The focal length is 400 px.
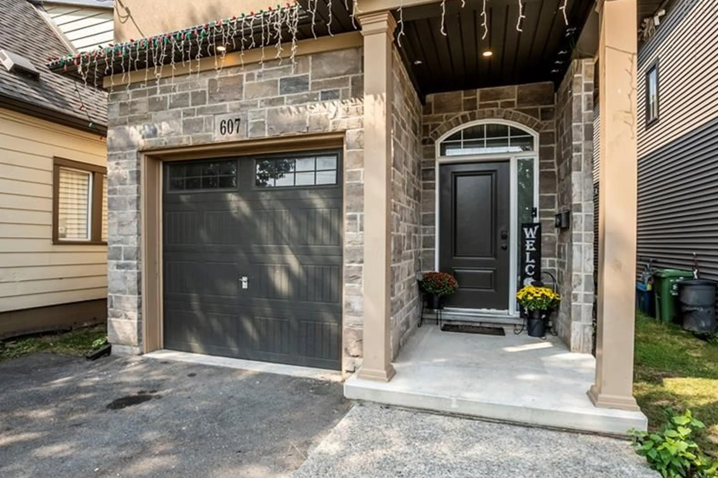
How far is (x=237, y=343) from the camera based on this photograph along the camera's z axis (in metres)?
4.35

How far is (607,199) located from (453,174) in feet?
8.91

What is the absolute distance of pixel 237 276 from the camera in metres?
4.32

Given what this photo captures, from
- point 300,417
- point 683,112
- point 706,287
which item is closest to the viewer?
point 300,417

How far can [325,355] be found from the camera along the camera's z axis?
4010 mm

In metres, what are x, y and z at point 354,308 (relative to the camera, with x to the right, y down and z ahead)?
(-0.05, 0.64, 3.70)

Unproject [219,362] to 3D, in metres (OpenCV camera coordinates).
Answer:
(-1.52, 1.34, 4.23)

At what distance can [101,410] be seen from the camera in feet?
10.1

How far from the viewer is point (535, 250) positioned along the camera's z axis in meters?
5.08

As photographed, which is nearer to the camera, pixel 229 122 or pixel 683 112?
pixel 229 122

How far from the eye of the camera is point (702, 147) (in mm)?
6394

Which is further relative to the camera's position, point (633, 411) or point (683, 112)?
point (683, 112)

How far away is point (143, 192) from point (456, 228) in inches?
154

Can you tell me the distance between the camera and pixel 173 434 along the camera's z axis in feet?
8.92

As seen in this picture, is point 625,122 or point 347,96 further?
point 347,96

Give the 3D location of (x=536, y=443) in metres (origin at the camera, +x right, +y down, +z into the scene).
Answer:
(1.11, 1.30, 2.60)

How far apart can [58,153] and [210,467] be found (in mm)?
5356

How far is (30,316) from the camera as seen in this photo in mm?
5169

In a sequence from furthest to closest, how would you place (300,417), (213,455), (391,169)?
(391,169) → (300,417) → (213,455)

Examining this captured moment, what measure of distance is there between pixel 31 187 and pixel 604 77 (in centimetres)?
656

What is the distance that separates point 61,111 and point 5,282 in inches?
95.7

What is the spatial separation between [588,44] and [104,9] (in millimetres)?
7521

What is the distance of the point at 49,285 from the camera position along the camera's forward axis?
5415 mm
